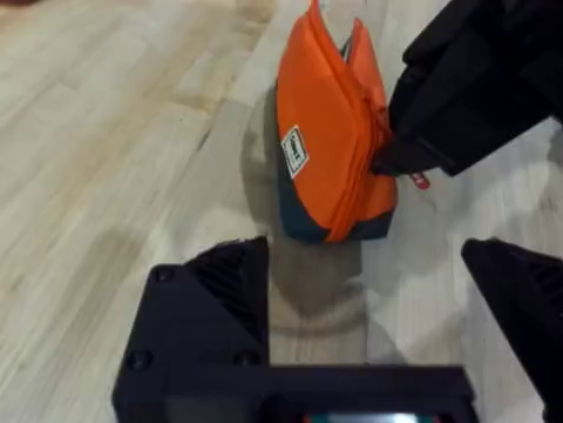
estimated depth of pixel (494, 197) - 416 millimetres
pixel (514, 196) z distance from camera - 425 millimetres
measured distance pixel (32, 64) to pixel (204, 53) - 157 millimetres
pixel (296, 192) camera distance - 294 millimetres
